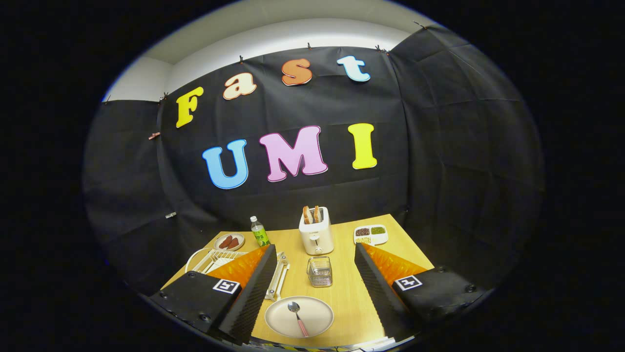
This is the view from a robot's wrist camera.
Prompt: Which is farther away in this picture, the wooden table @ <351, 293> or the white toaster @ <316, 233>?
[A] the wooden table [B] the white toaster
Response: [B] the white toaster

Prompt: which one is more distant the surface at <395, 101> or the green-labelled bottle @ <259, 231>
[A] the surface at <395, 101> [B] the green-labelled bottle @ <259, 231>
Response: [A] the surface at <395, 101>

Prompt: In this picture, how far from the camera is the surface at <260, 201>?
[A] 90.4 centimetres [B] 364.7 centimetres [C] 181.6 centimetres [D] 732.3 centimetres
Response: [A] 90.4 centimetres

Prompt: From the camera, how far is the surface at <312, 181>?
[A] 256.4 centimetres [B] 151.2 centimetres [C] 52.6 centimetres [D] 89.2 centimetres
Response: [D] 89.2 centimetres

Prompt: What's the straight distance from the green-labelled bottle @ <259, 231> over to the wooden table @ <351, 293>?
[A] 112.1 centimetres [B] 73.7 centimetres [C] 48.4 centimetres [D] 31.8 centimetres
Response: [C] 48.4 centimetres

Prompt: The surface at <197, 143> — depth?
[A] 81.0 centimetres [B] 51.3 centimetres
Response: [A] 81.0 centimetres

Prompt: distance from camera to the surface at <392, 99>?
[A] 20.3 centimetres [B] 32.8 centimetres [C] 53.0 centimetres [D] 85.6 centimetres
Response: [D] 85.6 centimetres

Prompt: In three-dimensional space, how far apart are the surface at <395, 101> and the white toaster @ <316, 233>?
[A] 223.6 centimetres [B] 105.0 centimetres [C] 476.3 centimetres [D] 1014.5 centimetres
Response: [B] 105.0 centimetres

